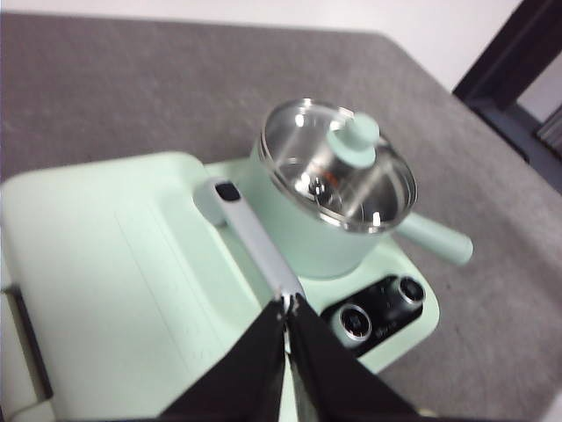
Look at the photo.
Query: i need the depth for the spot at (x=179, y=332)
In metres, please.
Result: about 0.271 metres
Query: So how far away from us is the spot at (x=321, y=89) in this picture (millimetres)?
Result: about 738 millimetres
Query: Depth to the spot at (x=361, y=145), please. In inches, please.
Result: about 13.3 inches
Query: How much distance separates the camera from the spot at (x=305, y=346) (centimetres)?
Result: about 8.9 centimetres
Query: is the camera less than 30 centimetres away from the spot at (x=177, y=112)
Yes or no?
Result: no
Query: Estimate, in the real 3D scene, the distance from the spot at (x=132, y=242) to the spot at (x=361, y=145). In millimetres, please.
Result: about 199 millimetres
